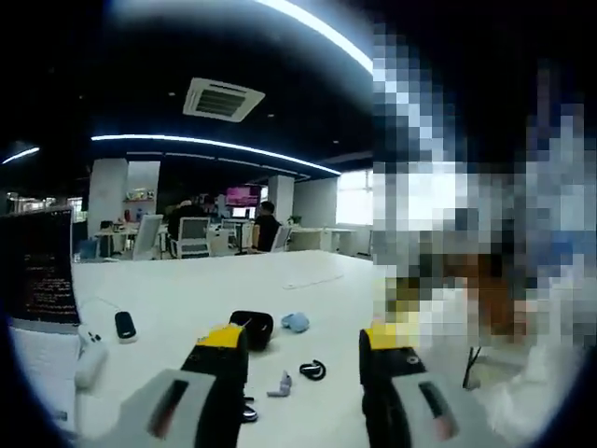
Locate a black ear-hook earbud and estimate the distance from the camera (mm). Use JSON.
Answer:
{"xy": [312, 370], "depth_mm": 265}

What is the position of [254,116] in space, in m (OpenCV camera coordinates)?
(-0.778, -1.924, 2.673)

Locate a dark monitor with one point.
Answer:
(39, 271)

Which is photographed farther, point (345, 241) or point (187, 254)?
point (345, 241)

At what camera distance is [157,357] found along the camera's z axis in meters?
0.230

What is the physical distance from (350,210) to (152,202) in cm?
493.1

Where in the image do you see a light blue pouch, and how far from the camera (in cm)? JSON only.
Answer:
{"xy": [296, 322], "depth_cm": 40.3}

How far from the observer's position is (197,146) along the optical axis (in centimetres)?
381.8

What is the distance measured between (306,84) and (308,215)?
15.544 feet

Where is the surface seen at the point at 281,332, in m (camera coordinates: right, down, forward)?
(-0.047, 0.211, 0.394)

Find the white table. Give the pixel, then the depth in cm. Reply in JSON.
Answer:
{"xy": [187, 294], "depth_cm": 52.9}

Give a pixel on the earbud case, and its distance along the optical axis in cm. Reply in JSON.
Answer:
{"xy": [254, 328], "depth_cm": 34.7}

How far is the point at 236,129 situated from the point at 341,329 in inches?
144.98

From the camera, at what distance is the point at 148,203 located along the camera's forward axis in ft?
9.195

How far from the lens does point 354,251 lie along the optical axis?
5240 millimetres

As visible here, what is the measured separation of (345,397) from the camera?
210mm

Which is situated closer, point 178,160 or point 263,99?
point 263,99

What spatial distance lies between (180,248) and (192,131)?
227.0 cm

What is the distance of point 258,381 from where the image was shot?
0.240 m

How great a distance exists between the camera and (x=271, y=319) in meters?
0.385

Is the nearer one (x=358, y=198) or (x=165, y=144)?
(x=165, y=144)

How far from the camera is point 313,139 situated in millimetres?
3679
